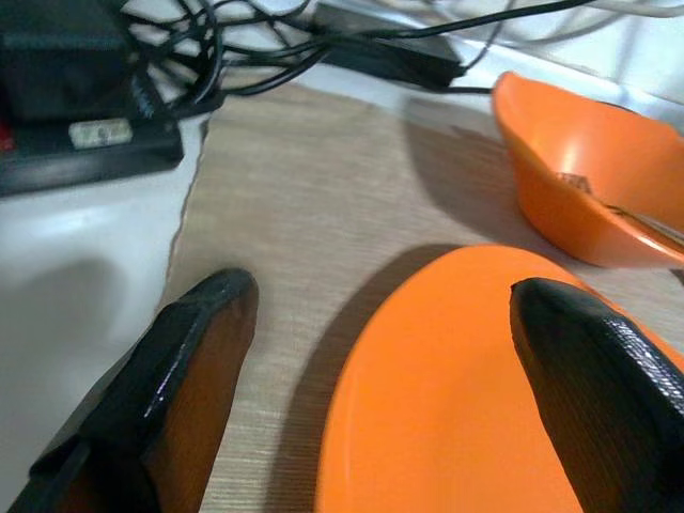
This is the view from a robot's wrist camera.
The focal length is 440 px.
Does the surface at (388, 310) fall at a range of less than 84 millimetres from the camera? no
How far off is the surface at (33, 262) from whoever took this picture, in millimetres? 165 millimetres
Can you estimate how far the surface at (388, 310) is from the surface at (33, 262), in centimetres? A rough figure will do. 14 centimetres
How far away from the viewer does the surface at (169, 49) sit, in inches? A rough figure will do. 10 inches
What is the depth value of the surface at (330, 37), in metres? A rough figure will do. 0.32 metres
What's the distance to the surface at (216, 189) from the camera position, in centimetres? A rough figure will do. 22 centimetres
